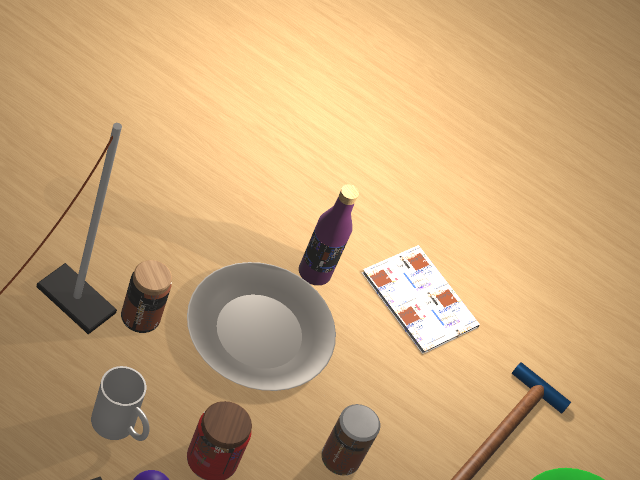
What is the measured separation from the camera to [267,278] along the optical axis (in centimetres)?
271.4

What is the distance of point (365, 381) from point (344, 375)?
3.7 centimetres

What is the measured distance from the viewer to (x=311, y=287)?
2715mm

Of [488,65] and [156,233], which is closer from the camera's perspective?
[156,233]

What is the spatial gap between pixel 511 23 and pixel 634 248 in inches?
22.85

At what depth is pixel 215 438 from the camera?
2.381 metres

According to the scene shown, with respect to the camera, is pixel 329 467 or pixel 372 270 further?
pixel 372 270

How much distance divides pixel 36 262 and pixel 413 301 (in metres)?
0.654

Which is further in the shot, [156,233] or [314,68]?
[314,68]

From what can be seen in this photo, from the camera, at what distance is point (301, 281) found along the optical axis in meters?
2.718

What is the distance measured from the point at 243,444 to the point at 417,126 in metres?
0.877

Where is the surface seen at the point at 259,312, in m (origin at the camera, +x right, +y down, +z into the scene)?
(-0.103, 0.123, 2.680)

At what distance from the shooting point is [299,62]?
10.028 feet

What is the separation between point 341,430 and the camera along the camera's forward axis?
8.049 ft

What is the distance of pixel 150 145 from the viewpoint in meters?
2.840

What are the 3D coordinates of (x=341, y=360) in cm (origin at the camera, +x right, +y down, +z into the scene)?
(3.6, 20.4, 267.0)

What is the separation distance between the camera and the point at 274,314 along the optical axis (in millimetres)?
2686
